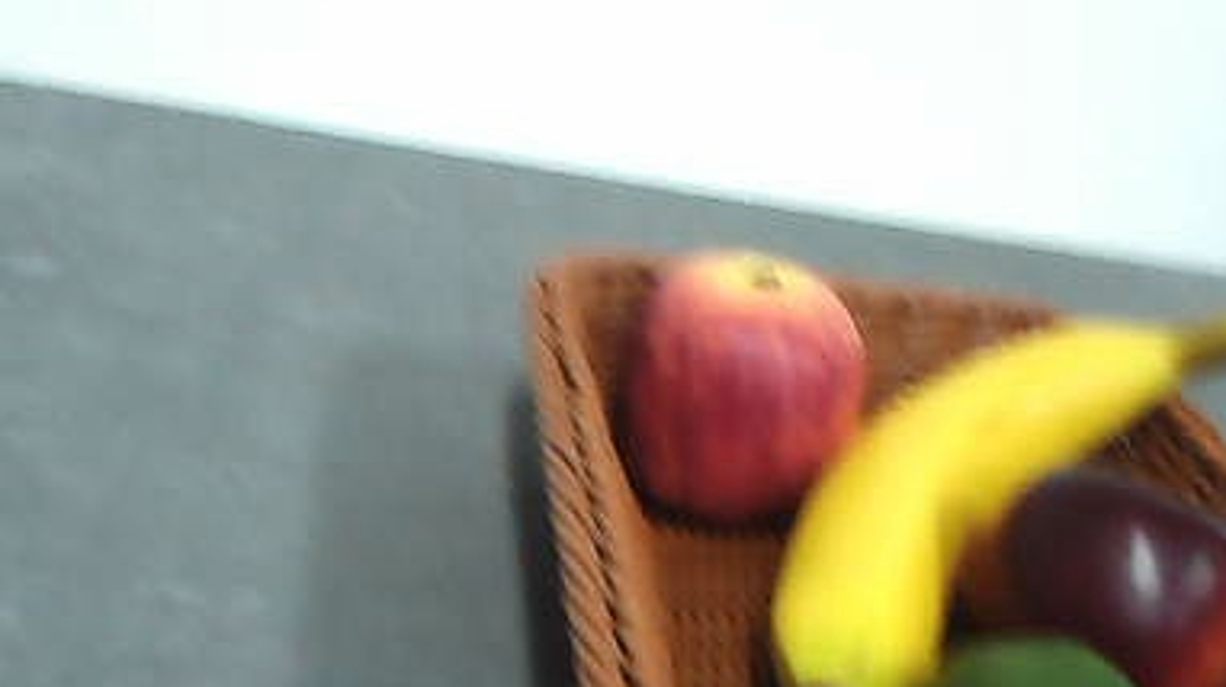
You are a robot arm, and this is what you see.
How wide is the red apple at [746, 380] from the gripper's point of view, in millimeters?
Roughly 67mm.
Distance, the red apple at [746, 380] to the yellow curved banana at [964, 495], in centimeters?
Around 6.5cm.
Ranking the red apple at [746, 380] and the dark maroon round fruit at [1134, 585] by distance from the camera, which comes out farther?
It's the red apple.
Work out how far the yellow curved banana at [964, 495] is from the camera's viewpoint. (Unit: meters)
About 0.390m from the camera.
